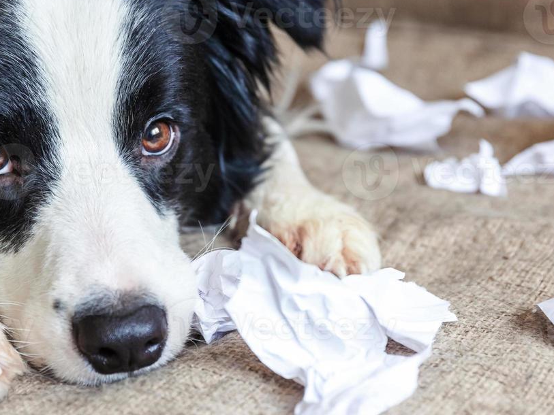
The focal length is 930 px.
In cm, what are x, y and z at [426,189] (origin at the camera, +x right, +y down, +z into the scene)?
(38, -5, 239)

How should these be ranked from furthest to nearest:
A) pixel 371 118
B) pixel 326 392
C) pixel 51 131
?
1. pixel 371 118
2. pixel 51 131
3. pixel 326 392

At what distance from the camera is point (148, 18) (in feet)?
6.16

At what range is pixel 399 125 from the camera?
2.65m

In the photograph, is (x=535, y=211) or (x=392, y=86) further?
(x=392, y=86)

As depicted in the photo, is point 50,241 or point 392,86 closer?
point 50,241

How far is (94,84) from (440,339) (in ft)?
2.62

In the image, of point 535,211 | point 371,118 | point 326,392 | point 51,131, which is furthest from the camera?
point 371,118

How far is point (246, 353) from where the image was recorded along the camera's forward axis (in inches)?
64.4

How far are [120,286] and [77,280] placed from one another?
80 mm

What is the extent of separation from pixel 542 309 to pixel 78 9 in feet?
3.41

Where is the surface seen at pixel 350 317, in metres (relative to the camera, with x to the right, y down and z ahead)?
(0.13, 0.20, 1.66)

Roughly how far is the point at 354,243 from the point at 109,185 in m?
0.51

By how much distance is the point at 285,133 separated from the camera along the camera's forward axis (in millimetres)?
2620

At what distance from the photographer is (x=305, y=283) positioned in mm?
1706

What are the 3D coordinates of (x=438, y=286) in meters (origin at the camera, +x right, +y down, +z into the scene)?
(0.32, 0.16, 1.86)

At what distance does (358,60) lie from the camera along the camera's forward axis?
3105 millimetres

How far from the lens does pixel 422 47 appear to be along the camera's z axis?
316 cm

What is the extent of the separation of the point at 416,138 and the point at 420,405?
1290mm

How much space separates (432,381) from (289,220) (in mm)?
641

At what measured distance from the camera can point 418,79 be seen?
9.84ft

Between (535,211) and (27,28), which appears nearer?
(27,28)

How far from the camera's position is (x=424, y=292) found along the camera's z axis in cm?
170
